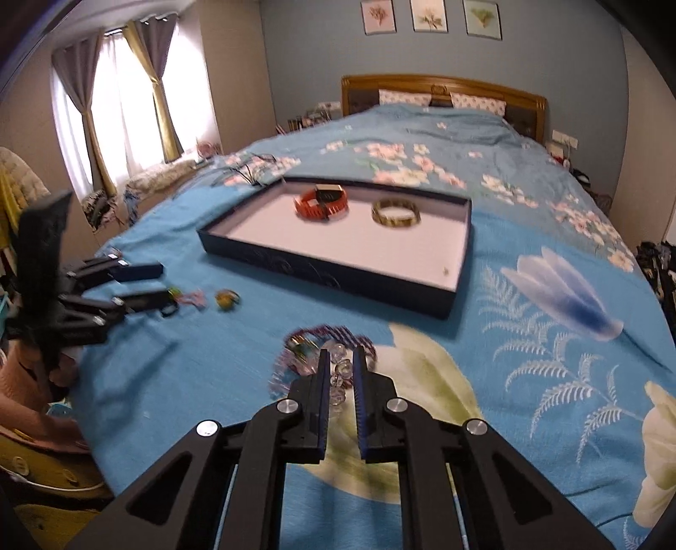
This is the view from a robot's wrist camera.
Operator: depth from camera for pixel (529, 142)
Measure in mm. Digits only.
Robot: 1178
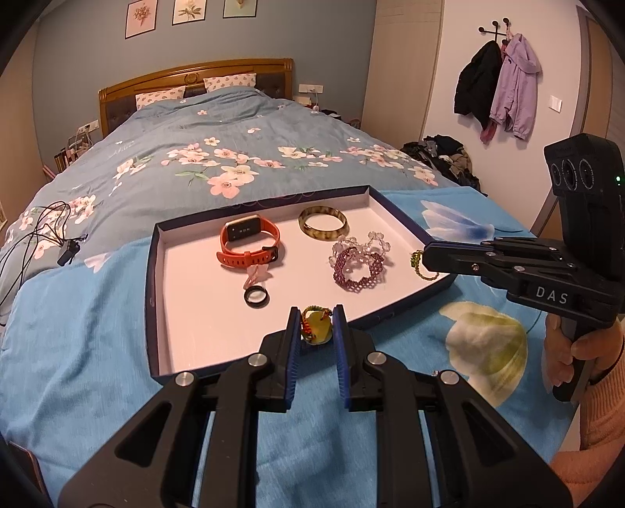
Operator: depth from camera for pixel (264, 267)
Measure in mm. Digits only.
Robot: 229
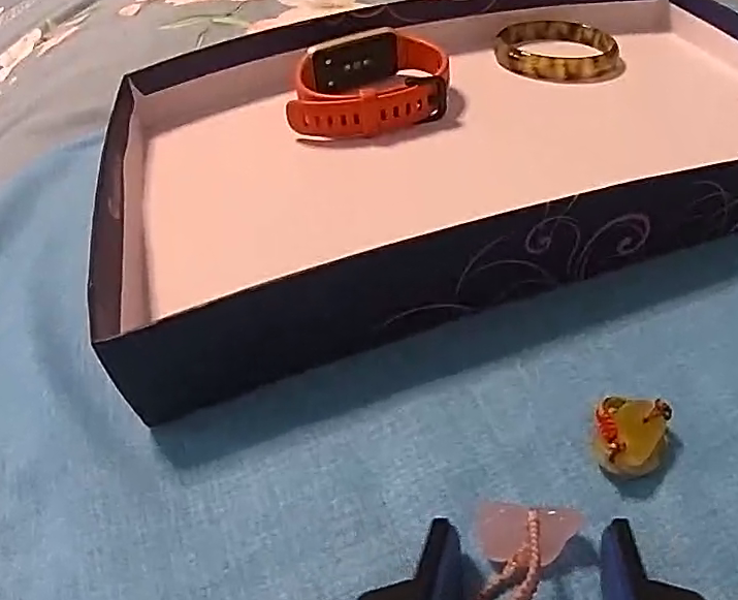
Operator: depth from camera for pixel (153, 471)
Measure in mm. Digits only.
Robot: 151
